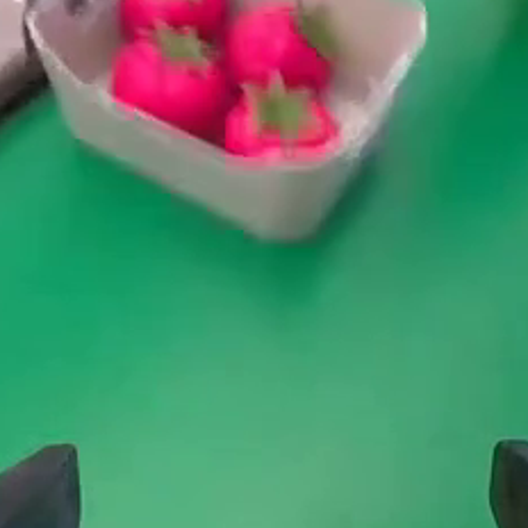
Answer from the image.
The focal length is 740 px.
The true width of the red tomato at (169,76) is 6.9 cm.
